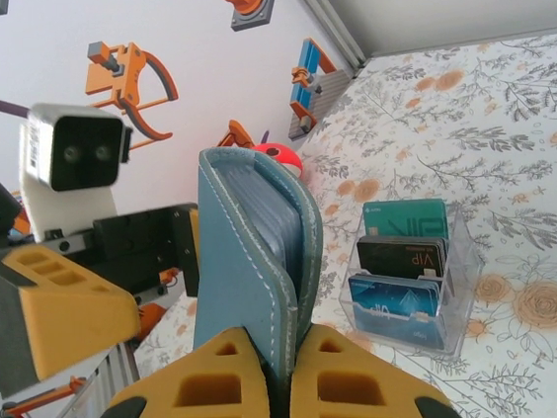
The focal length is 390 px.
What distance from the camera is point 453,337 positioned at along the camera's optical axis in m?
0.319

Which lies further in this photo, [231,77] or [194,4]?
[231,77]

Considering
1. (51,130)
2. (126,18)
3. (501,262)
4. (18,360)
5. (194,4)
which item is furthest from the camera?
(194,4)

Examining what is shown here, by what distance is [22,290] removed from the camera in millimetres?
137

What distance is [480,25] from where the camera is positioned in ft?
2.004

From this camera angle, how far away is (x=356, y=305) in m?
0.366

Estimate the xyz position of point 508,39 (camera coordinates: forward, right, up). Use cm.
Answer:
(52.2, 31.0, 22.9)

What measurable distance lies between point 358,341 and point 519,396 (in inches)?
5.87

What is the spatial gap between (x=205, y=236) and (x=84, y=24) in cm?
62.9

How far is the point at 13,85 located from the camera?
571mm

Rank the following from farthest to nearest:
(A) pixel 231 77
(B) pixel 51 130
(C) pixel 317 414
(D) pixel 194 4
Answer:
(A) pixel 231 77 → (D) pixel 194 4 → (B) pixel 51 130 → (C) pixel 317 414

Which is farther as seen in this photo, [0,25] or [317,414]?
[0,25]

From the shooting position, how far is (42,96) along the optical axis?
1.943ft

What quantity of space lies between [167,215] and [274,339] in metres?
0.204

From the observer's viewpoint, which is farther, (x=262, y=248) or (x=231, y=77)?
(x=231, y=77)

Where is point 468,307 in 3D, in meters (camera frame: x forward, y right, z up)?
(0.333, 0.163, -0.085)

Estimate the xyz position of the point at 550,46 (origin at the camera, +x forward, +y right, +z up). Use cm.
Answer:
(46.2, 32.4, 19.3)

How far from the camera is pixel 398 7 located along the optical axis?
2.288ft

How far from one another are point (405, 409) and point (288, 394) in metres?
0.020

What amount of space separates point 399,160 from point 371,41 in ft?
1.388

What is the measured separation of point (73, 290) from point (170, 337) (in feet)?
1.724

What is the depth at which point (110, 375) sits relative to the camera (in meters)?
0.682

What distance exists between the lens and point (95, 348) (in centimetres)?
14.3
